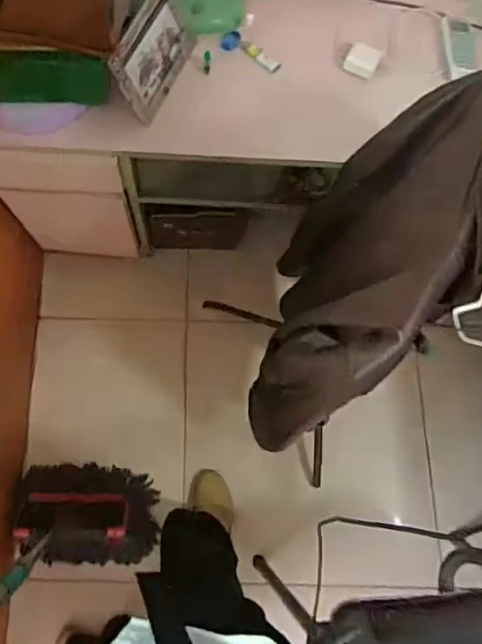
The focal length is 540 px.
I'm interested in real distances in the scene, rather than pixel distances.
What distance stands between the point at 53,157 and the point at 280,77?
574mm

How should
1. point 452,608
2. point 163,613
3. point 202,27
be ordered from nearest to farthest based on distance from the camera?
point 163,613 < point 452,608 < point 202,27

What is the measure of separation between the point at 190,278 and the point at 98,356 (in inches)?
12.20

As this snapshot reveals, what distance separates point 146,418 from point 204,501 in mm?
237

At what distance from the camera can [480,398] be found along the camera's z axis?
132.2 centimetres

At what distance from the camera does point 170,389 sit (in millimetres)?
1433

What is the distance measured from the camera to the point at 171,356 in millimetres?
1436

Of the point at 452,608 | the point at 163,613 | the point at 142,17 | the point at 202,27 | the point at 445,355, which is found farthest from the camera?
the point at 445,355

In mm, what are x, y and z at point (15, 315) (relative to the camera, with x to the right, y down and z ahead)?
(-526, -22, 1224)

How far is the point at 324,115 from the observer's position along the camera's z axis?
944 mm

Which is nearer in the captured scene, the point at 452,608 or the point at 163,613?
the point at 163,613

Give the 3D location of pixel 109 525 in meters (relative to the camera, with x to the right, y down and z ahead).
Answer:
(-0.322, 0.465, 1.359)

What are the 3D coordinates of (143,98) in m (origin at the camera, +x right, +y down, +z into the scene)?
(-0.165, -0.375, 0.849)

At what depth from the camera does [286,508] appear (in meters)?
1.413

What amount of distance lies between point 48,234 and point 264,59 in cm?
70.1

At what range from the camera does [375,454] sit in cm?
136.0

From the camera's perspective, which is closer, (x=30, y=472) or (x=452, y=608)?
(x=452, y=608)

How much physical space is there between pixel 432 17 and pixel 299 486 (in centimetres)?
106.4

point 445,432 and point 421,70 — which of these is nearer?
point 421,70

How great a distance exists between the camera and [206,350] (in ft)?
4.738

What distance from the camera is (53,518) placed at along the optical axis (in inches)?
52.67

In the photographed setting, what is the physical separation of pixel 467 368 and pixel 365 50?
764 mm

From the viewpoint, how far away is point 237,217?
134.0 centimetres
